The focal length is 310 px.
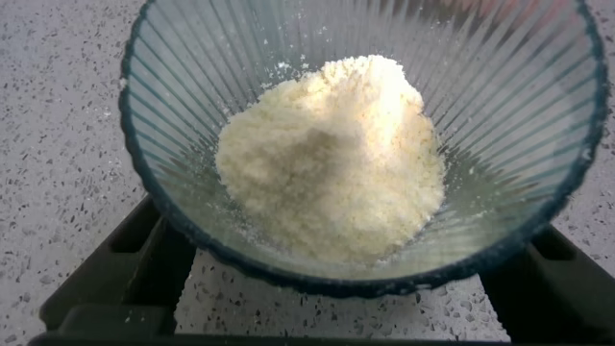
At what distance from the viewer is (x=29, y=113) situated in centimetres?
19.0

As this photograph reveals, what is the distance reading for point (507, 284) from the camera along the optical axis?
8.3 centimetres

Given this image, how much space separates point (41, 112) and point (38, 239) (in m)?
0.08

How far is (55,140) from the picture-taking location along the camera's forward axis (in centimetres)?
18.2

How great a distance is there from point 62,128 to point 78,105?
0.054 ft

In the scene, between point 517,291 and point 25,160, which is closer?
point 517,291

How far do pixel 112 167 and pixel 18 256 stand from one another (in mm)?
64

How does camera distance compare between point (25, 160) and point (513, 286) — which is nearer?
point (513, 286)

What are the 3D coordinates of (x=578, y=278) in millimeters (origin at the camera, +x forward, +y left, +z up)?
(70, -63, -24)

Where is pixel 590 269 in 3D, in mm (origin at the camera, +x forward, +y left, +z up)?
(72, -68, -23)

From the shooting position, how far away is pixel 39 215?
167mm

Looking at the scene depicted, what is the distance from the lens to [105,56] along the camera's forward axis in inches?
7.88

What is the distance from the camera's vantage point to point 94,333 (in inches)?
2.27

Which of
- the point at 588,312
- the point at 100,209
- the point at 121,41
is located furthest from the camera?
the point at 121,41

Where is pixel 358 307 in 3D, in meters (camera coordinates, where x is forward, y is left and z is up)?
(0.139, -0.026, -0.061)

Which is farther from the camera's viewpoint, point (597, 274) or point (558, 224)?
point (558, 224)

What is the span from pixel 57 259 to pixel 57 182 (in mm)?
43

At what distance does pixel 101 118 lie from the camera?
18.4cm

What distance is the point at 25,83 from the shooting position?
198 millimetres

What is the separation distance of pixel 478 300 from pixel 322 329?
2.76 inches

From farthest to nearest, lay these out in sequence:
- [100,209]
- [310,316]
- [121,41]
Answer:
[121,41] → [100,209] → [310,316]

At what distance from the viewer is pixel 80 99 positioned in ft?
0.62
